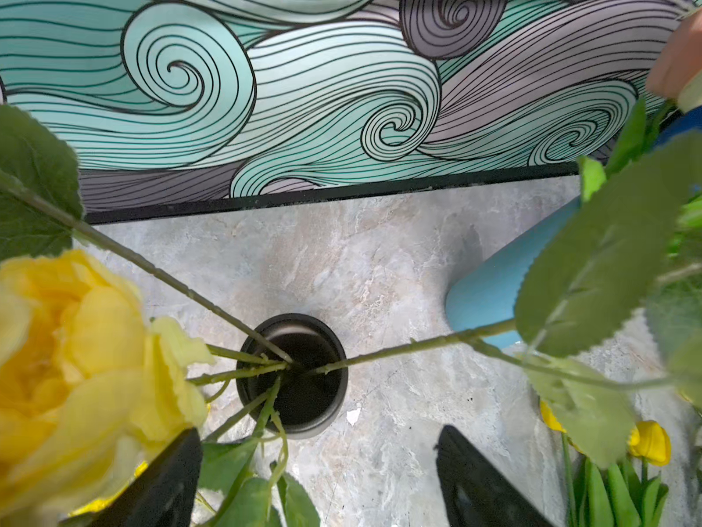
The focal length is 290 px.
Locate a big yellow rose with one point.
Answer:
[39,365]

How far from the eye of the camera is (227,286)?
419mm

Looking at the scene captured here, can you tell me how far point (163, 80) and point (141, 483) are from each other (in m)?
0.40

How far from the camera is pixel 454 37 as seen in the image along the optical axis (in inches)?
14.72

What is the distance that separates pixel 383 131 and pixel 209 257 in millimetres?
324

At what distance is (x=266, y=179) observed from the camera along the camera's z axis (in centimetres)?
49.0

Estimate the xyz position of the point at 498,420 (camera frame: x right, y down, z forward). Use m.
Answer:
(0.183, 0.185, 0.392)

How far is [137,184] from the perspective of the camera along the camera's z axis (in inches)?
17.09

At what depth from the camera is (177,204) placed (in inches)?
18.80

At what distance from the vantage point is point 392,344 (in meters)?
0.41

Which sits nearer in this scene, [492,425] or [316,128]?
[492,425]

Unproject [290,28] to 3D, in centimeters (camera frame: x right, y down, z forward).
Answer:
(-6.8, -24.1, 32.1)

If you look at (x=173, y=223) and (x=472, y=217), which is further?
(x=472, y=217)

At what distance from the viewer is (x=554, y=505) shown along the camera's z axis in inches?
14.21

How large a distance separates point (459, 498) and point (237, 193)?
0.51 metres

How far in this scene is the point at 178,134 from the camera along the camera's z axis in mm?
387

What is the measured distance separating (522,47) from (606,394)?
439 mm

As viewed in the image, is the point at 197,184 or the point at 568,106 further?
the point at 568,106
